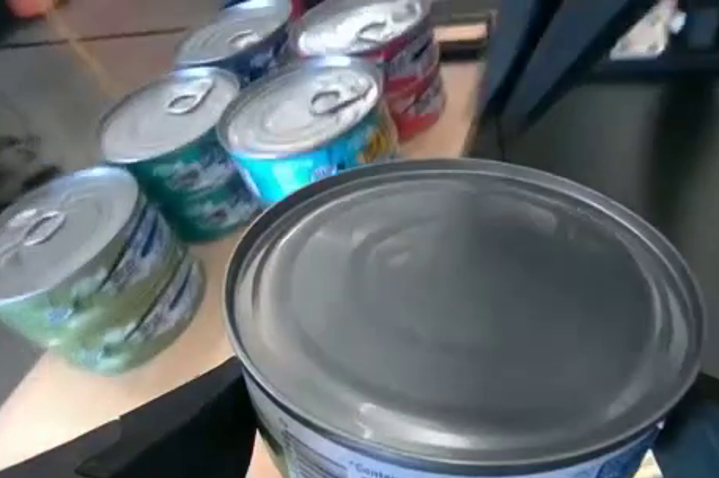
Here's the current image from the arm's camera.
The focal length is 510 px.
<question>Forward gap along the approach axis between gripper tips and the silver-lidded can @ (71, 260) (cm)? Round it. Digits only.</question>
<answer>11</answer>
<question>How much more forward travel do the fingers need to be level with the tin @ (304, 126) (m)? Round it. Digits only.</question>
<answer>0.15</answer>
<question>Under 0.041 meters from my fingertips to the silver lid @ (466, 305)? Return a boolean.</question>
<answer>true</answer>
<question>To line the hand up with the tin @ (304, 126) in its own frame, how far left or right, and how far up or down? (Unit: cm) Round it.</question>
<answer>6 left, 5 up</answer>
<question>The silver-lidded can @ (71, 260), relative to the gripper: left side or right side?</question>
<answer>left</answer>
